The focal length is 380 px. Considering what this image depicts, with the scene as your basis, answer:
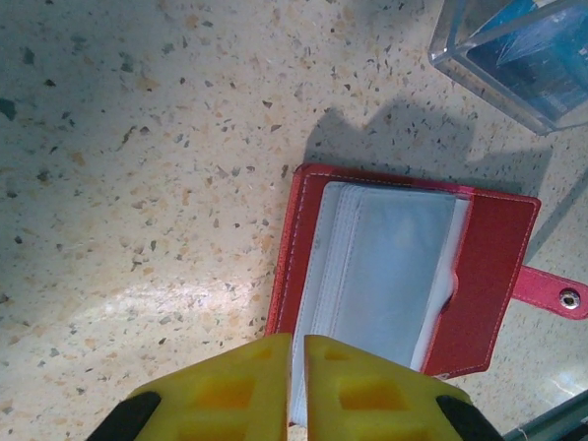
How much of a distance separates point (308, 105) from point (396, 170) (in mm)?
50

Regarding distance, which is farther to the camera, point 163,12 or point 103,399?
point 103,399

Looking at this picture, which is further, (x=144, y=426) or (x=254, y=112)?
(x=254, y=112)

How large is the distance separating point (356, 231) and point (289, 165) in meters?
0.032

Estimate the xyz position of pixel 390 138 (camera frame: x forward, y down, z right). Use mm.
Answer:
(145, -31, 37)

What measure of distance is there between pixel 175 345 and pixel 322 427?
3.05 inches

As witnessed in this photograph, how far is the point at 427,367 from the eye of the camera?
0.195 metres

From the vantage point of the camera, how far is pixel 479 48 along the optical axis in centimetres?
14.5

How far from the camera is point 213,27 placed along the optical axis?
9.8 cm

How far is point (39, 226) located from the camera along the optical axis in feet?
0.297

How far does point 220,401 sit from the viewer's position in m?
0.073

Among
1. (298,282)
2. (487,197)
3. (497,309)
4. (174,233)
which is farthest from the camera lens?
(497,309)

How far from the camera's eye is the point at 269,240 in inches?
5.06

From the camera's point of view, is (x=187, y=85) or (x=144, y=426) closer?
(x=144, y=426)

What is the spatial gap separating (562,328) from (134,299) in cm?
34.6

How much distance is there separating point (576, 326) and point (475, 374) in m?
0.155

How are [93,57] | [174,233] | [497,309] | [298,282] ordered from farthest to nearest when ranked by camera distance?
[497,309] → [298,282] → [174,233] → [93,57]

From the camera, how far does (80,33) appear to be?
0.274 ft

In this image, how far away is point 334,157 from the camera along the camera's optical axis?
0.436 ft

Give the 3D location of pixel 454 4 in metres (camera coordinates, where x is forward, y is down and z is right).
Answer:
(0.142, -0.082, 0.061)

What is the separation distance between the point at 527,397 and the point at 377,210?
0.288 meters

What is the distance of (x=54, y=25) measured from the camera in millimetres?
81

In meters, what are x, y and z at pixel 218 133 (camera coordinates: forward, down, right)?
(0.108, -0.025, -0.021)
